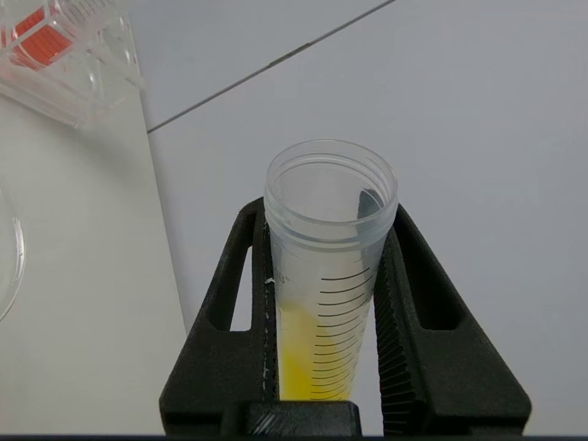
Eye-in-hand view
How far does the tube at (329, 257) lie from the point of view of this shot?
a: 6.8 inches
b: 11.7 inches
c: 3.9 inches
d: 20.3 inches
c: 3.9 inches
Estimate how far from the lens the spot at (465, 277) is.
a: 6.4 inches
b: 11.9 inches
b: 11.9 inches
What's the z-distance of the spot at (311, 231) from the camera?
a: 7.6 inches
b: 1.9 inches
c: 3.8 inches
c: 3.8 inches
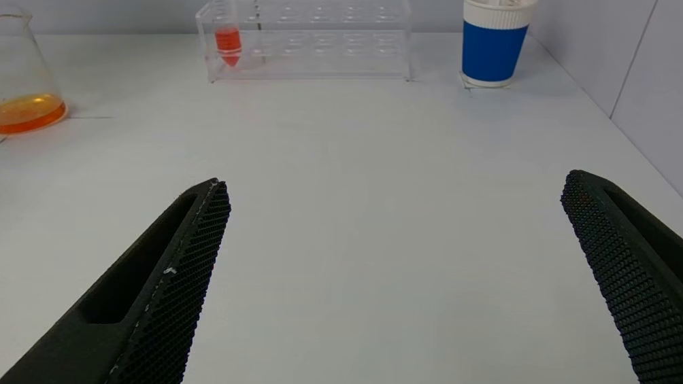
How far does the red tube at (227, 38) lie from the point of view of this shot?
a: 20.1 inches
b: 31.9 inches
a: 20.1 inches
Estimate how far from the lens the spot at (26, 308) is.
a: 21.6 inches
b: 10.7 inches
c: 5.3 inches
b: 10.7 inches
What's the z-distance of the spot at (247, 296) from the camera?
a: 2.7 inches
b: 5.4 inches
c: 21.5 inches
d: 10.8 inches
d: 10.8 inches
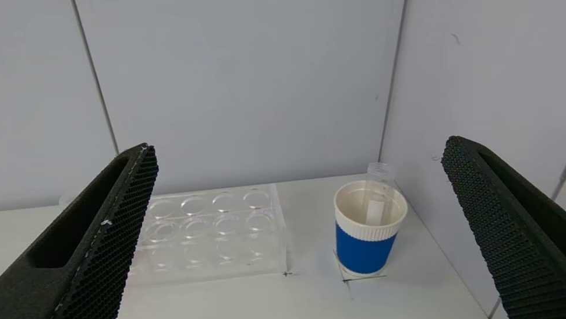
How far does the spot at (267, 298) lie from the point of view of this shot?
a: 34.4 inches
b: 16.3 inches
b: 16.3 inches
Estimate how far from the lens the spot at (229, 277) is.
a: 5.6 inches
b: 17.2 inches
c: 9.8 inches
b: 17.2 inches
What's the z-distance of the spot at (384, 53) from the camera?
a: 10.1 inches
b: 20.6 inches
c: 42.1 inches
b: 20.6 inches
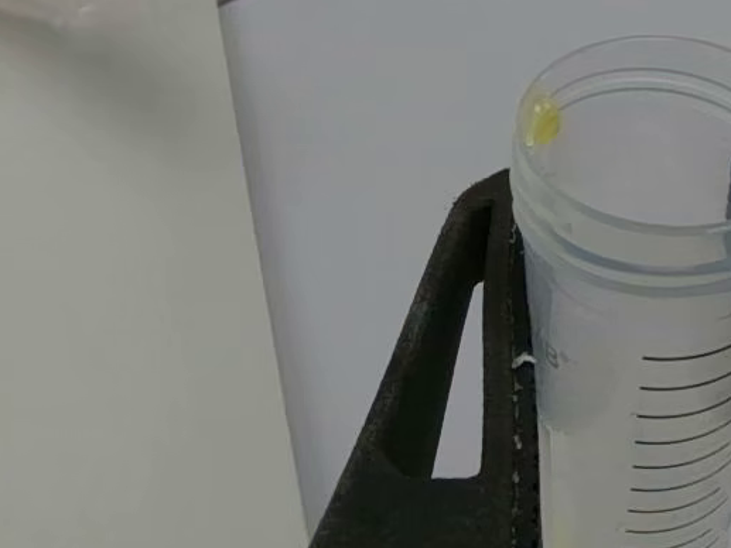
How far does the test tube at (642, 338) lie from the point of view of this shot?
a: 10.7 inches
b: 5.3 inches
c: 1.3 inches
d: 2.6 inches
b: 5.3 inches
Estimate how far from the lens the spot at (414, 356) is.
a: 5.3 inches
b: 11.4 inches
a: 5.3 inches
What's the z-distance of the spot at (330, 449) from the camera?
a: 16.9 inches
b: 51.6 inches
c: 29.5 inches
a: 16.9 inches
